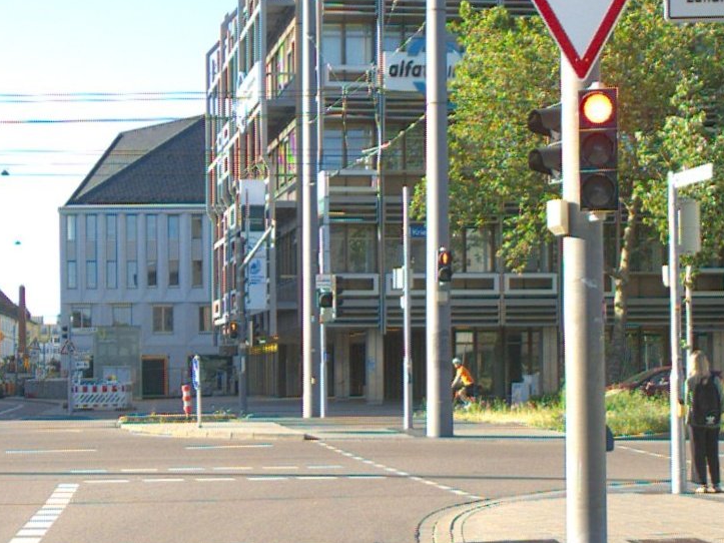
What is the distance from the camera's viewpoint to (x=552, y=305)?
68565 mm

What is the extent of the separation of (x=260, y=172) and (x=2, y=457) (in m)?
45.6

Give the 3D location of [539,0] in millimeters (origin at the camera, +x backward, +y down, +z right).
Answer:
(-11505, -1792, 1226)

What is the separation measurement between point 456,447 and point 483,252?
42.3 metres

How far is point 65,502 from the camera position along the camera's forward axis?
17.4 meters

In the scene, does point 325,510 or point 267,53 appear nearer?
point 325,510

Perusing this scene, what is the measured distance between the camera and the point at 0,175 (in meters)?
36.6

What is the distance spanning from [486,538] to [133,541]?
9.98 feet

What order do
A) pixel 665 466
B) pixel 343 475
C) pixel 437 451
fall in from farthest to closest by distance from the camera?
pixel 437 451 → pixel 665 466 → pixel 343 475

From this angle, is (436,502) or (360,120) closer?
(436,502)

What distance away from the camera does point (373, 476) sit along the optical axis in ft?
69.5

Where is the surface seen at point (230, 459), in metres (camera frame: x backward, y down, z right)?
(-24.34, 2.71, -1.98)

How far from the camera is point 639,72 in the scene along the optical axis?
57.4 m

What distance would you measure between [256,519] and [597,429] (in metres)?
15.9

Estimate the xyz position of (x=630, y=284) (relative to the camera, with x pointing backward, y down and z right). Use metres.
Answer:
(-69.35, 0.55, 11.27)

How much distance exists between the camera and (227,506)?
55.4ft

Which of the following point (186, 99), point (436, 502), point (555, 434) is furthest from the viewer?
point (186, 99)

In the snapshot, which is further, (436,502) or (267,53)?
(267,53)

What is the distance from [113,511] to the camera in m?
16.2

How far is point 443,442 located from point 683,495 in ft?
32.1

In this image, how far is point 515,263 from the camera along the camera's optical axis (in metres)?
74.2

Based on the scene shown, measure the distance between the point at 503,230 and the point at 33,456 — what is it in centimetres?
4452

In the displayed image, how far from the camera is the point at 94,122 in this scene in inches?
1459
